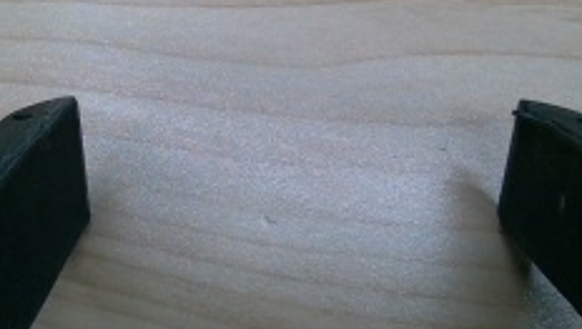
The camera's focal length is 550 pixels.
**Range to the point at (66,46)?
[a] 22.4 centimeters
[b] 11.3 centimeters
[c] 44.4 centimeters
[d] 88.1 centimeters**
b

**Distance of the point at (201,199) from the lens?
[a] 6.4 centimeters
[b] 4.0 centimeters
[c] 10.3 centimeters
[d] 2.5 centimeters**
c

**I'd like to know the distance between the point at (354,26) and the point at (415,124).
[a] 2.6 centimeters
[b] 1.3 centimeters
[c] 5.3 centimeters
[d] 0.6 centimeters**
a

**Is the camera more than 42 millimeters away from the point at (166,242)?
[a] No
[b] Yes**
b

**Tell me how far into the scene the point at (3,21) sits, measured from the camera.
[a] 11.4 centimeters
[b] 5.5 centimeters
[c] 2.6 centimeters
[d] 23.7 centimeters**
a

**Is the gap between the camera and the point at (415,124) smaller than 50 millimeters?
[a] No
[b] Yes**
a

